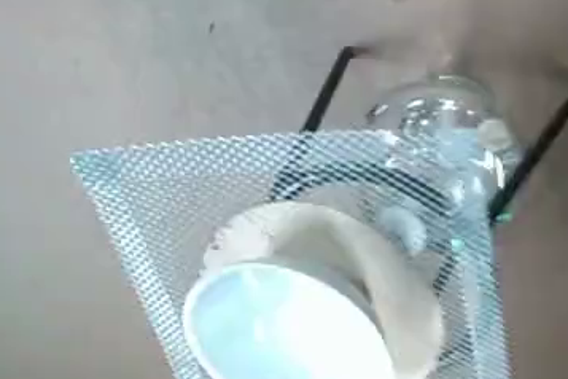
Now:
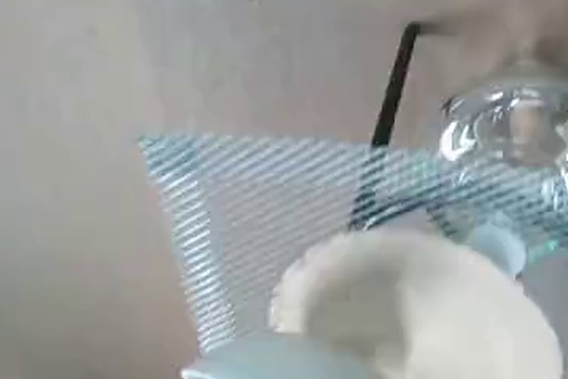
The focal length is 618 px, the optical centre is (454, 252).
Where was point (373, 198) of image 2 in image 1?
[276, 181]
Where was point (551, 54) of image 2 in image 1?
[465, 71]
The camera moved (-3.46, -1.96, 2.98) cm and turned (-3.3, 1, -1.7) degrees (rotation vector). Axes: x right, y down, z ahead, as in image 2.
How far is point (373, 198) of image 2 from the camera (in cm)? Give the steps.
In image 1: (276, 181)
Lens distortion: small
Without the rotation = (276, 181) rotated by (3.3, -1, 1.7) degrees = (265, 139)
Shift in x = 265 - 373 = -108 px
Pixels from centre = 265 - 454 = -189 px
Depth = (focal length * move right - pixels from centre * move ahead) / shift = (618 * (-3.46) - (-189) * 2.98) / (-108) = (-2138.28 - (-563.22)) / (-108) = -1575.06 / (-108) = 14.6 cm
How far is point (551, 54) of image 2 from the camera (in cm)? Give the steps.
In image 1: (465, 71)
Lens distortion: small
Without the rotation = (465, 71) rotated by (3.3, -1, 1.7) degrees = (460, 32)
Shift in x = 460 - 551 = -91 px
Pixels from centre = 460 - 454 = 6 px
Depth = (focal length * move right - pixels from centre * move ahead) / shift = (618 * (-3.46) - 6 * 2.98) / (-91) = (-2138.28 - 17.88) / (-91) = -2156.16 / (-91) = 23.7 cm
